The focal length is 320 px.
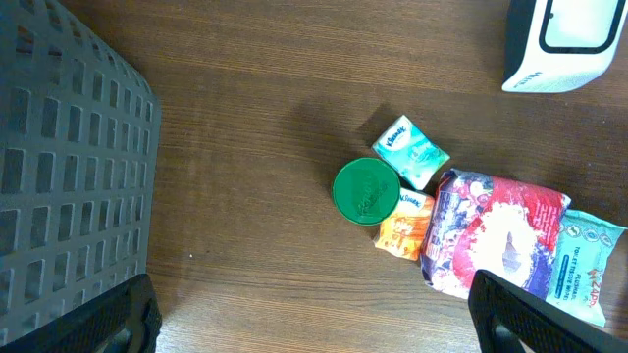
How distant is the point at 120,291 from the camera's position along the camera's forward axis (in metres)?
0.080

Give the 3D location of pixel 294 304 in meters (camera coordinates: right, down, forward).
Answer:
(-0.026, 0.156, 0.391)

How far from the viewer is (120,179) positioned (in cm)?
31.9

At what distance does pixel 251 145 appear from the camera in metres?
0.397

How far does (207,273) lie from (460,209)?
0.305m

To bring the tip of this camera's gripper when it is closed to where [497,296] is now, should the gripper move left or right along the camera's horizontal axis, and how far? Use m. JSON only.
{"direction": "right", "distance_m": 0.048}

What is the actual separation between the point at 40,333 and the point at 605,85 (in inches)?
21.22

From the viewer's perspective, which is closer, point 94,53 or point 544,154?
point 94,53

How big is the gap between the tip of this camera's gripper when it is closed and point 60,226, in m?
0.240

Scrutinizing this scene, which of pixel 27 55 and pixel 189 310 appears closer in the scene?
pixel 27 55

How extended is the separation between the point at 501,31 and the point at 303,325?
0.437m

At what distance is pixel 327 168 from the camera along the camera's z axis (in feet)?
1.291

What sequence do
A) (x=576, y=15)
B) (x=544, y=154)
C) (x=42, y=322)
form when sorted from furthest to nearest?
1. (x=544, y=154)
2. (x=576, y=15)
3. (x=42, y=322)

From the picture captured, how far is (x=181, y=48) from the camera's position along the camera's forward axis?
15.86 inches

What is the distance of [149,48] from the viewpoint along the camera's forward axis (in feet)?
1.325

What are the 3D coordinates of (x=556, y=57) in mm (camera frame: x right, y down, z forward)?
(248, -123, 324)

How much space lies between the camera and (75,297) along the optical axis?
26.4 centimetres

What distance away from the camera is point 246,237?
0.395 meters

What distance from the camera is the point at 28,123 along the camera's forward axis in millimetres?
201

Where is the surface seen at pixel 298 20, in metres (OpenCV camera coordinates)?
(-0.021, -0.198, 0.399)

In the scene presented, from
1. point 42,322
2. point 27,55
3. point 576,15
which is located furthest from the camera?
point 576,15

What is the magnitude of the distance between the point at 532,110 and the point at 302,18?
30.6 centimetres

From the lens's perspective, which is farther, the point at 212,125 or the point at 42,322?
the point at 212,125

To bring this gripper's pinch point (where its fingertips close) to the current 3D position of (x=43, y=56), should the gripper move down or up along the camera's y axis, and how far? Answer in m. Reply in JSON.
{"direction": "up", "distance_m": 0.114}

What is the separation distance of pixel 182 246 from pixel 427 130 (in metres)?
0.336

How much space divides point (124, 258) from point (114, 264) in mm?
20

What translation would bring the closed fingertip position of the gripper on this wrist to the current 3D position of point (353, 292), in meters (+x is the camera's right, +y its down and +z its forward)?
(0.047, 0.107, 0.294)
